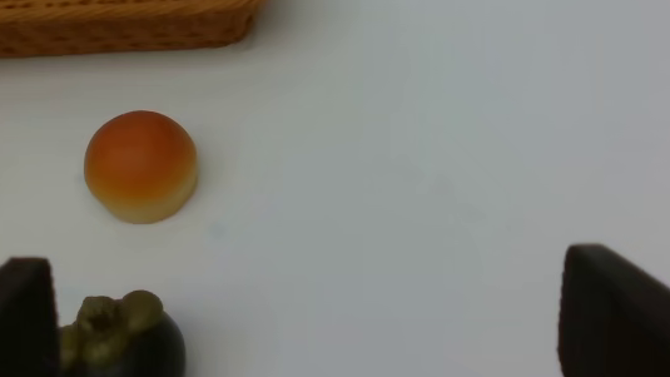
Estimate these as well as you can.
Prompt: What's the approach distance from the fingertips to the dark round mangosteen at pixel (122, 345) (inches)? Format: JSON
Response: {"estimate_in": 7.0}

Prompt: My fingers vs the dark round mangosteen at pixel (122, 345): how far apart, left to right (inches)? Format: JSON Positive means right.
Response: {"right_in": -3.0}

